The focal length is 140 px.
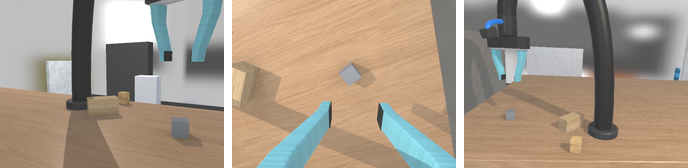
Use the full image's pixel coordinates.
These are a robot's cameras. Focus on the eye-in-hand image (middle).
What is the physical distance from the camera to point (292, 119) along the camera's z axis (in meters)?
0.32

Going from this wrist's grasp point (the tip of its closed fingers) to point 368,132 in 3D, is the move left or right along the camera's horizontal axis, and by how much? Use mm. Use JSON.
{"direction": "right", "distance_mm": 45}

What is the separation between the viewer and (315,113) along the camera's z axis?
0.12 meters

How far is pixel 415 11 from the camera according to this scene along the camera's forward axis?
232 mm

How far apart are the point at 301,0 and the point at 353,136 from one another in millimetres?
299

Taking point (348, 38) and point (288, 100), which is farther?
point (288, 100)

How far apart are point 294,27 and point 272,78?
0.11 meters

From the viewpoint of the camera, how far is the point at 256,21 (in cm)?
24.7

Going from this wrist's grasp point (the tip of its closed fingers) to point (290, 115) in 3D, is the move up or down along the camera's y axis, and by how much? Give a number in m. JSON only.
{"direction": "down", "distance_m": 0.043}

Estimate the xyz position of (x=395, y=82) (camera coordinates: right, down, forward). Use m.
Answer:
(0.105, -0.004, 0.276)

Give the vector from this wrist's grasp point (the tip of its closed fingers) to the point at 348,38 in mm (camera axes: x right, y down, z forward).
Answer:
(-3, -114, 98)

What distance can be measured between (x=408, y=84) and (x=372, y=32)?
125 mm

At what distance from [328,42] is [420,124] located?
269 millimetres

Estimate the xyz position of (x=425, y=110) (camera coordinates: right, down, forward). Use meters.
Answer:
(0.177, 0.057, 0.296)

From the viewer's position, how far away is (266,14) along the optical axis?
9.52 inches

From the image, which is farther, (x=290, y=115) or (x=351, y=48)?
(x=290, y=115)

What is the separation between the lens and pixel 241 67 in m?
0.25

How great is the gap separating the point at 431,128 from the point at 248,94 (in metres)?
0.40

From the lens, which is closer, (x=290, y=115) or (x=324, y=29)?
(x=324, y=29)

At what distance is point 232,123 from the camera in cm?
32.6

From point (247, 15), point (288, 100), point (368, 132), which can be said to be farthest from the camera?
point (368, 132)

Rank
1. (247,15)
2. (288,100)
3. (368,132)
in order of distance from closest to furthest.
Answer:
1. (247,15)
2. (288,100)
3. (368,132)

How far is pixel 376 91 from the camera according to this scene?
285 millimetres

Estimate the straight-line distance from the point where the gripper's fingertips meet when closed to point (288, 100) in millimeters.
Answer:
200

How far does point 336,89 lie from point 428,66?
187 millimetres

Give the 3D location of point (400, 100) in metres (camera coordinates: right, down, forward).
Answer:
(0.120, 0.035, 0.290)

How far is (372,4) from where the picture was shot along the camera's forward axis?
0.23 meters
